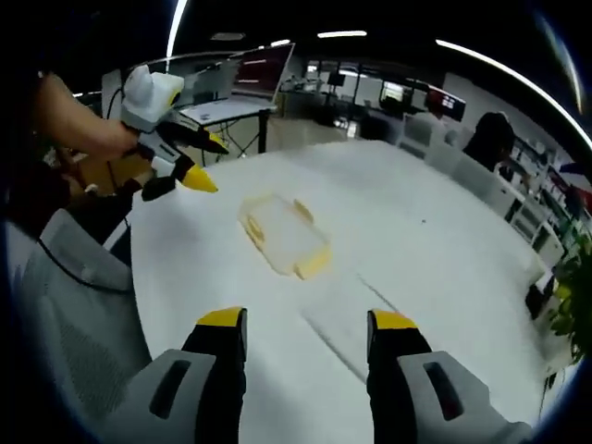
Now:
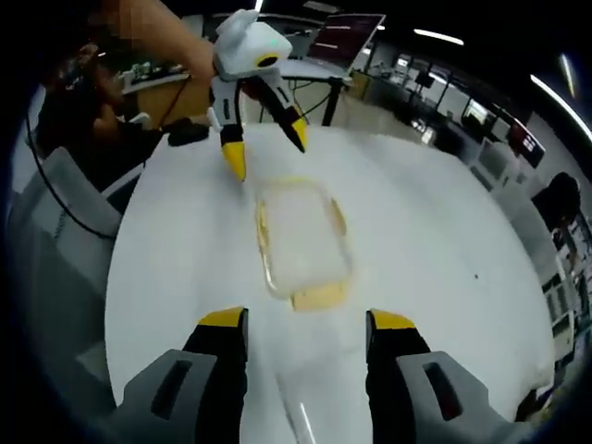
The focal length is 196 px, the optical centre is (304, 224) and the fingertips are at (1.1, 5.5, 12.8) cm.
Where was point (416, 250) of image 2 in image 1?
[369, 218]
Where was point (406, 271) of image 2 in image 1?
[367, 234]
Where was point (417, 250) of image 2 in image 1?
[370, 218]
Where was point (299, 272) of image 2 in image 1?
[291, 255]
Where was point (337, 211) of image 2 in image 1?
[301, 208]
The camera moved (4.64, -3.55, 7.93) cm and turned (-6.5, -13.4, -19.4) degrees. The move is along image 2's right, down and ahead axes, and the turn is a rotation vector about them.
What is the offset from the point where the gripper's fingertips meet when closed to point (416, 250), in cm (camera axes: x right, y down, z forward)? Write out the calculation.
Same point in image 1: (369, 218)
Lens distortion: too large to triangulate
Depth by eye ≈ 27.3 cm
Right of the camera ≈ 17.8 cm
Down from the camera ≈ 4.0 cm
Offset = (right, down, depth) - fingertips = (17.8, 4.0, 27.3) - (1.1, 5.5, 12.8) = (16.7, -1.5, 14.5) cm
Is that point where the fingertips would close? no
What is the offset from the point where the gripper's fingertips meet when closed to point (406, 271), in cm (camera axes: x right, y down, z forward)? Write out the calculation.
Same point in image 1: (367, 234)
Lens distortion: too large to triangulate
Depth by eye ≈ 24.4 cm
Right of the camera ≈ 14.4 cm
Down from the camera ≈ 6.6 cm
Offset = (right, down, depth) - fingertips = (14.4, 6.6, 24.4) - (1.1, 5.5, 12.8) = (13.3, 1.1, 11.6) cm
Is that point where the fingertips would close? no
